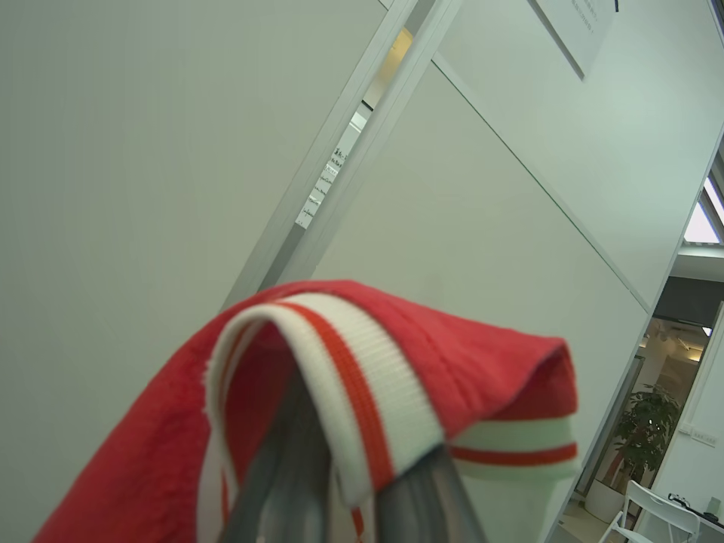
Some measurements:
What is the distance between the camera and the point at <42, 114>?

13.6 inches

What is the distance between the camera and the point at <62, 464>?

16.1 inches

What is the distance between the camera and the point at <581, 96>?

29.9 inches

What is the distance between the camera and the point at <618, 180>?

34.7 inches

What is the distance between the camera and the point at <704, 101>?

41.3 inches

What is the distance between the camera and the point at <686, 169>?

41.5 inches

